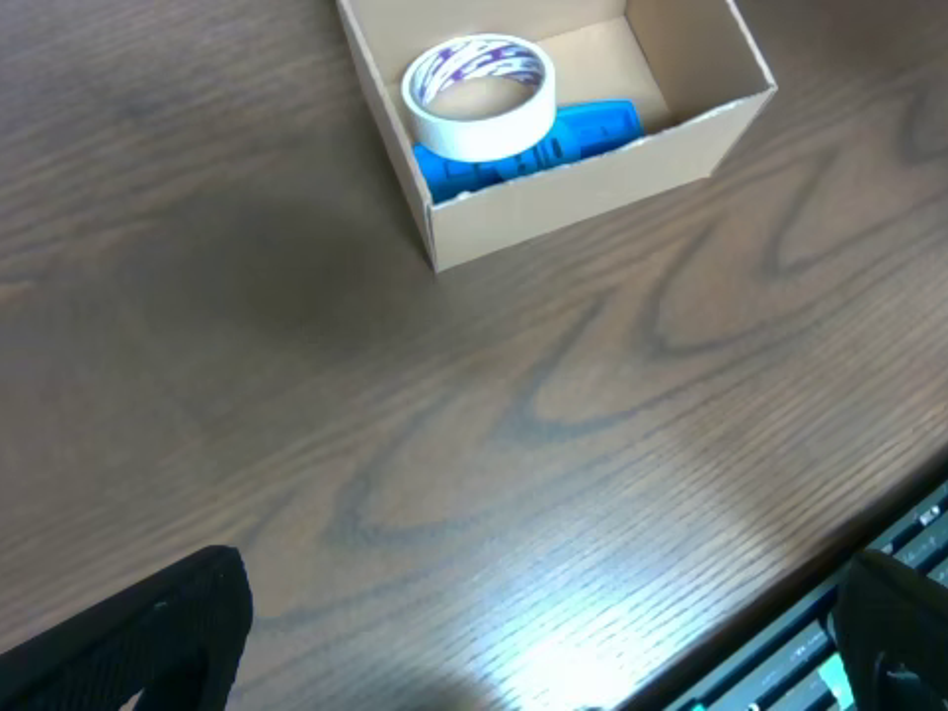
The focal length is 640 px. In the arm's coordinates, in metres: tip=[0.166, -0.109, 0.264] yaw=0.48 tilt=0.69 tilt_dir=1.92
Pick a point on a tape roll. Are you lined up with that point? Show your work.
Tape roll: at (478, 56)
Spot straight below the gripper: (484, 525)
Gap right in the image ≈ -0.014 m
Gap up in the image ≈ 0.285 m
Image right, in the arm's axes = (cos(yaw), sin(yaw)) = (cos(0.48), sin(0.48)) = (0.887, 0.462)
Image up, in the arm's axes = (-sin(yaw), cos(yaw)) = (-0.462, 0.887)
Move = gap right × image right + gap up × image up = -0.014 × (0.887, 0.462) + 0.285 × (-0.462, 0.887) = (-0.144, 0.246) m
New position = tip + move = (0.166, -0.109) + (-0.144, 0.246) = (0.022, 0.137) m
Distance to move = √((-0.144)² + 0.246²) = 0.285 m
Lined up (within 0.02 m)? 0.285 ≥ 0.02, so no
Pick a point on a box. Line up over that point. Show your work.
Box: at (658, 52)
Spot straight below the gripper: (484, 525)
Gap right in the image ≈ 0.102 m
Gap up in the image ≈ 0.301 m
Image right, in the arm's axes = (cos(yaw), sin(yaw)) = (cos(0.48), sin(0.48)) = (0.887, 0.462)
Image up, in the arm's axes = (-sin(yaw), cos(yaw)) = (-0.462, 0.887)
Move = gap right × image right + gap up × image up = 0.102 × (0.887, 0.462) + 0.301 × (-0.462, 0.887) = (-0.049, 0.314) m
New position = tip + move = (0.166, -0.109) + (-0.049, 0.314) = (0.117, 0.205) m
Distance to move = √((-0.049)² + 0.314²) = 0.318 m
Already lined up (within 0.02 m)? 0.318 ≥ 0.02, so no
